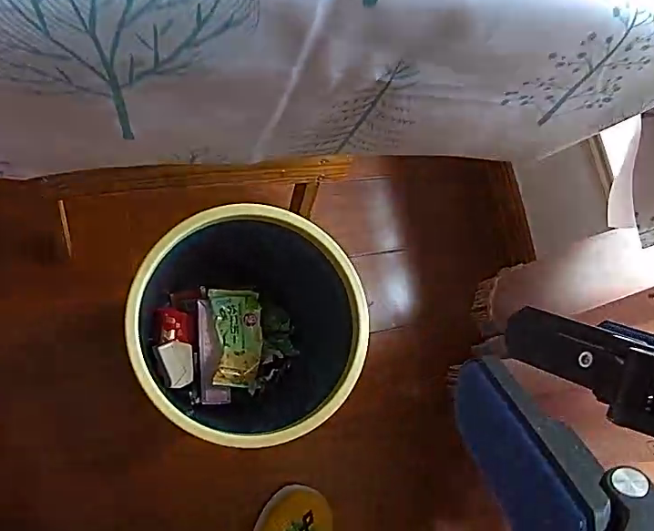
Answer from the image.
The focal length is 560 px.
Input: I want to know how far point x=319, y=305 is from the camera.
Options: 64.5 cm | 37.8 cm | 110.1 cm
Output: 64.5 cm
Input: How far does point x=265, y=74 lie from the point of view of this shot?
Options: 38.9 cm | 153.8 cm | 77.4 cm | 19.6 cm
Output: 19.6 cm
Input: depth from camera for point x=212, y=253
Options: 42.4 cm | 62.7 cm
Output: 62.7 cm
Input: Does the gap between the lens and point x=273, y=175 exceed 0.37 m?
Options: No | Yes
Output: Yes
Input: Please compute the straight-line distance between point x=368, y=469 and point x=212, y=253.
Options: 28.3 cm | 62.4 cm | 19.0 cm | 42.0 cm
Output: 42.0 cm
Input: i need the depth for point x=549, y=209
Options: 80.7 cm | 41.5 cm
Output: 80.7 cm
